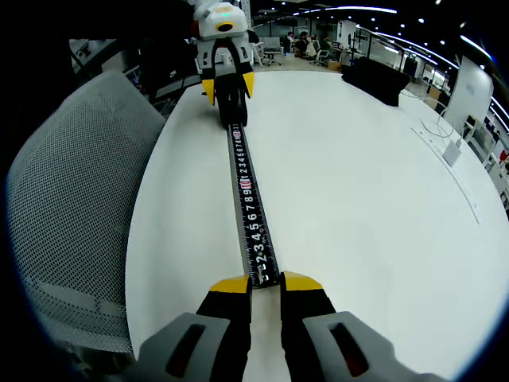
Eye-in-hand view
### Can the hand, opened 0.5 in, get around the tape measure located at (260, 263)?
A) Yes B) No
B

